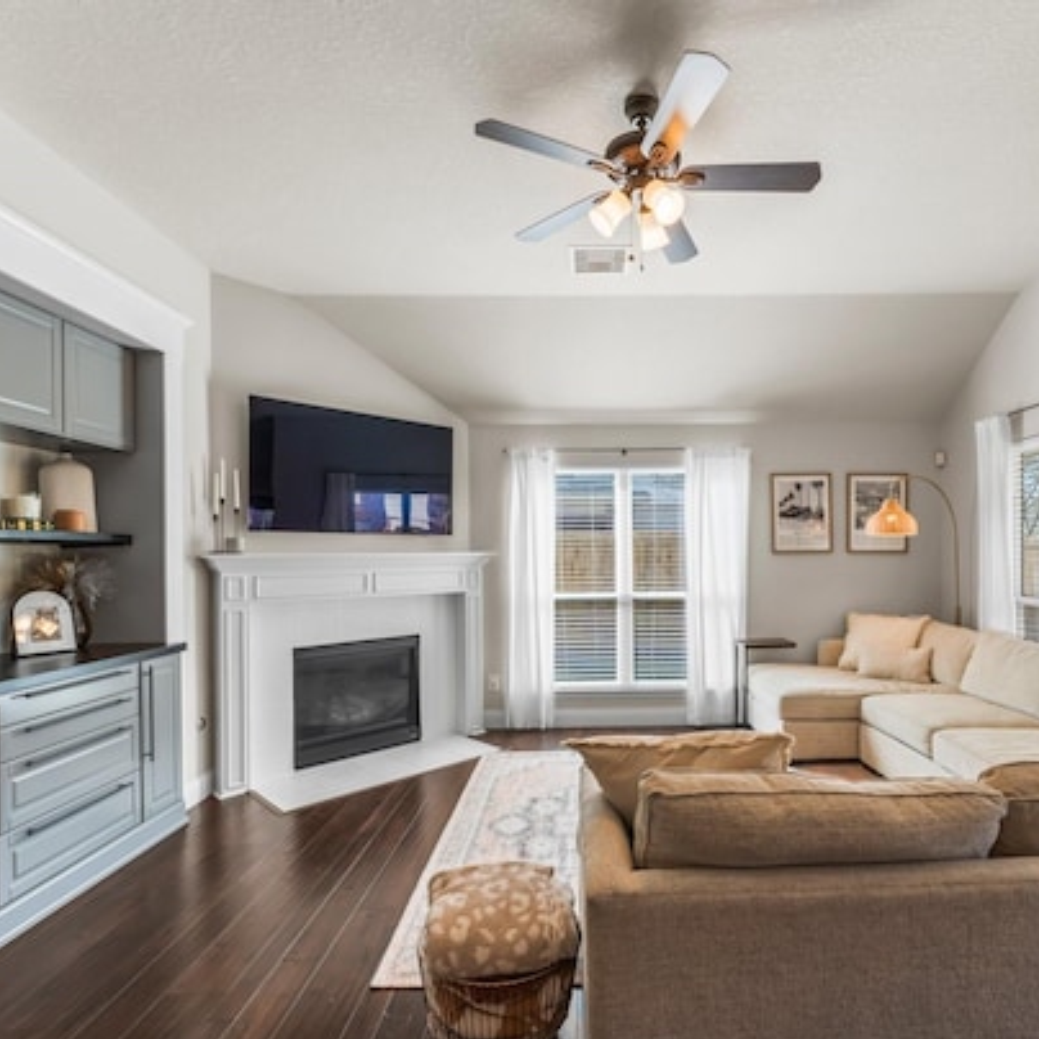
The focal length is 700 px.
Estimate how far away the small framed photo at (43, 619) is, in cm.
303.9
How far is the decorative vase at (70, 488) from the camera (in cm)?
324.4
